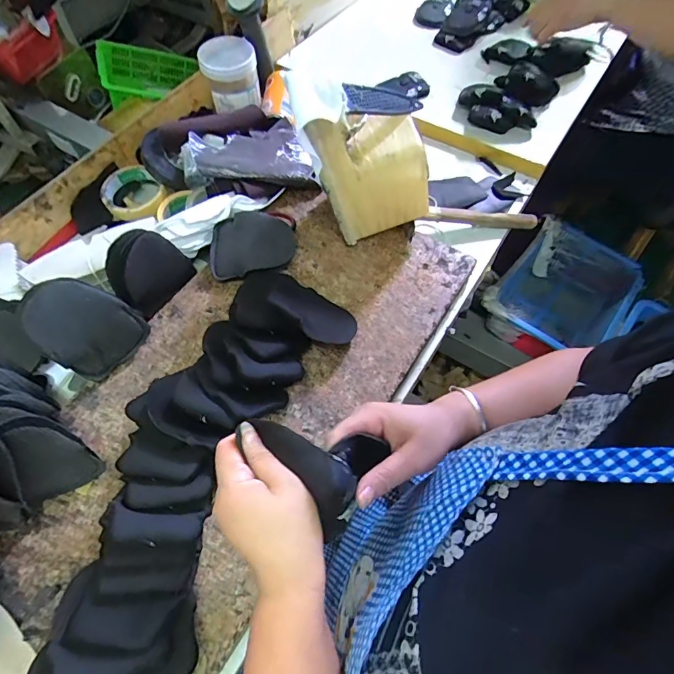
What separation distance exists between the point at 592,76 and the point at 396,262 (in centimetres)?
58.6

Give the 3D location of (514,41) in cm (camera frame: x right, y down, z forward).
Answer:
(32.2, -53.6, 76.9)

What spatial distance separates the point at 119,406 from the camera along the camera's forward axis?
465 mm

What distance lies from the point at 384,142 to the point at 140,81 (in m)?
2.017

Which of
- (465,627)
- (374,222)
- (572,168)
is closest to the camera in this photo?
(465,627)

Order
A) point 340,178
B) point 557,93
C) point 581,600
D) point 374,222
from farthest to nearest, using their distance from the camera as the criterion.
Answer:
point 557,93, point 374,222, point 340,178, point 581,600

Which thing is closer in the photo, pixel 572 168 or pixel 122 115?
pixel 572 168

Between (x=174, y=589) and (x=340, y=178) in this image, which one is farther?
(x=340, y=178)

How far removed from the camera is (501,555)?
0.755 feet

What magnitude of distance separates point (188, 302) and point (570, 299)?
1.021 metres

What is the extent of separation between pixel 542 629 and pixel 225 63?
2.515ft

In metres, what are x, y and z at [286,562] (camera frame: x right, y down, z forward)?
(-0.032, 0.144, 0.271)

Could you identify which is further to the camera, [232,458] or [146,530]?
[146,530]

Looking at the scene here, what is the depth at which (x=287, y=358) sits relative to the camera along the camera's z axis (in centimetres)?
45.3

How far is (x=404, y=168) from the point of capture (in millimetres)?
470

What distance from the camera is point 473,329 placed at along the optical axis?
3.597 feet

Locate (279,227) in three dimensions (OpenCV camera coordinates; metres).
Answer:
(-0.075, -0.144, 0.558)

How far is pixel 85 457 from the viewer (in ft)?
1.334

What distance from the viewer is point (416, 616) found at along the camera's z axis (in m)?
0.233

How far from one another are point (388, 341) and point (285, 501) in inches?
10.22

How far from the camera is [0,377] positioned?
1.319ft

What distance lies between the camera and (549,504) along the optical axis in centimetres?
23.0

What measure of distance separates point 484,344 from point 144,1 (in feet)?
7.924
